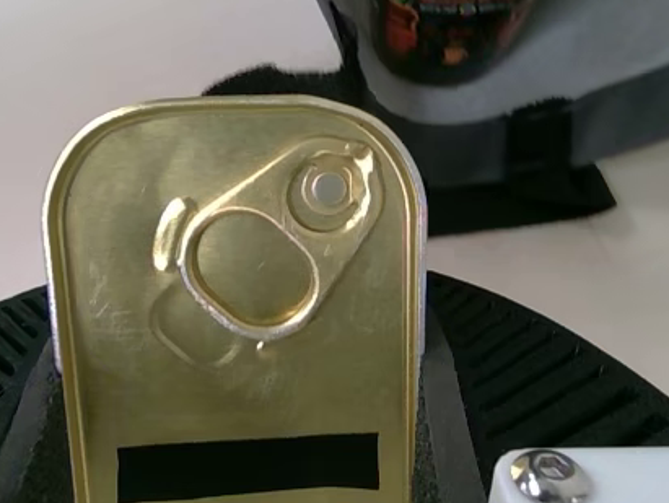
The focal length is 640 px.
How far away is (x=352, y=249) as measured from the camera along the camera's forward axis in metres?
0.09

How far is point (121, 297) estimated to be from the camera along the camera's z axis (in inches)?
3.49

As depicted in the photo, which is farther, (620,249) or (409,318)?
(620,249)

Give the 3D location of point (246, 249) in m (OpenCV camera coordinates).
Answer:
(-0.012, 0.000, 0.090)

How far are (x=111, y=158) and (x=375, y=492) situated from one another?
0.06 metres

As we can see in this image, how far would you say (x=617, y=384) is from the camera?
0.08 metres

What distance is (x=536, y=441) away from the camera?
0.07m

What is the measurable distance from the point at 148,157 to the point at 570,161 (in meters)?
0.22

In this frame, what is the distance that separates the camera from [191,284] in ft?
0.29

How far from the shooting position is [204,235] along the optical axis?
0.291ft

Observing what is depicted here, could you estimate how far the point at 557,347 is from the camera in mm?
92

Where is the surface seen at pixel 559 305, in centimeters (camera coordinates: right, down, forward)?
(8.7, 2.1, 25.5)

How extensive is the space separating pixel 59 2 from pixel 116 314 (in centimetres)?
28.5

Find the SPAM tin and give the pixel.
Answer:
[240,384]

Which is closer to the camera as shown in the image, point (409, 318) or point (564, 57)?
point (409, 318)

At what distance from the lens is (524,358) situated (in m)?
0.09

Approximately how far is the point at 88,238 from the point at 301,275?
0.099 feet

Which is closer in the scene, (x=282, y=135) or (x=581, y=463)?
(x=581, y=463)
